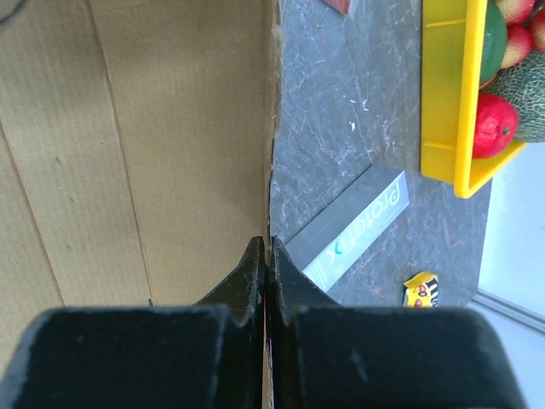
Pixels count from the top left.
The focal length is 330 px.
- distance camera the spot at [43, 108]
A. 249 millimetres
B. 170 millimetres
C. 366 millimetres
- B
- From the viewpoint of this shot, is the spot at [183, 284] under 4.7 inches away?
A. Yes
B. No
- B
